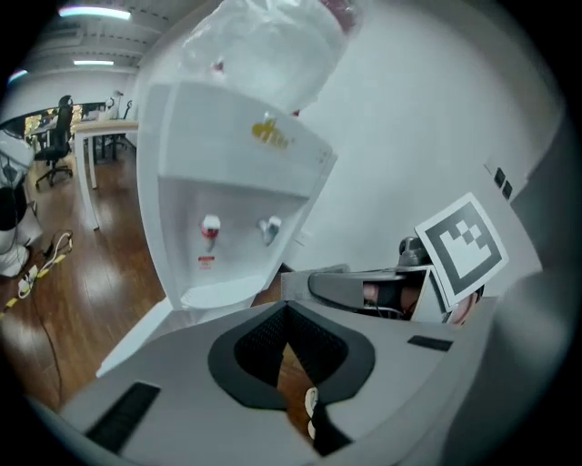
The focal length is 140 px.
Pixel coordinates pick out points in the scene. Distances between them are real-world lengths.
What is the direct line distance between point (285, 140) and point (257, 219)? 15.4 centimeters
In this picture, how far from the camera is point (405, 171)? 52.7 centimeters
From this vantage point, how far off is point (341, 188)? 69.3 centimeters
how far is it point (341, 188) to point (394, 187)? 27.6 centimeters
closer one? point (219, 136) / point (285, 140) point (219, 136)
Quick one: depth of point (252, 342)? 6.4 centimeters
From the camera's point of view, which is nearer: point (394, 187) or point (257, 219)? point (257, 219)
